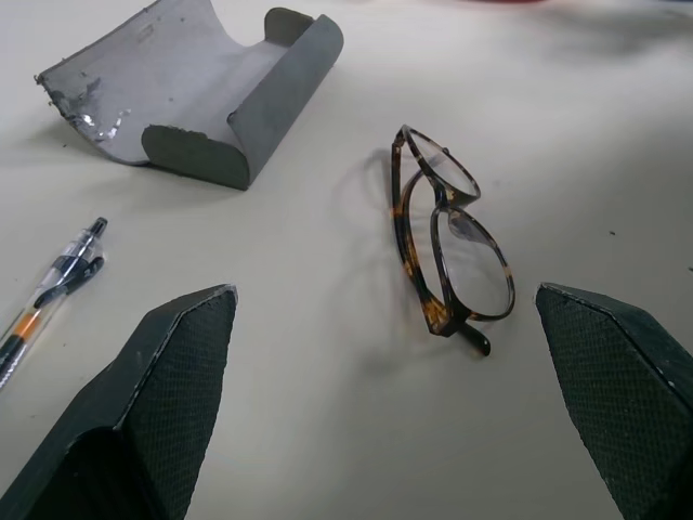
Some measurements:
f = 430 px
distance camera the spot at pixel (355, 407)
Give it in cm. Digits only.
13.2
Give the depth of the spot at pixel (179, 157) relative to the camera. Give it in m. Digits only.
0.200
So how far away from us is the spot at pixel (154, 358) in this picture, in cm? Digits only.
6.4
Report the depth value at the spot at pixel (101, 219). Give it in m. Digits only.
0.179
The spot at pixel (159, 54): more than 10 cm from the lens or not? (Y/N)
Y
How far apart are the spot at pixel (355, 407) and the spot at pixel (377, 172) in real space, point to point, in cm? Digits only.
11.7
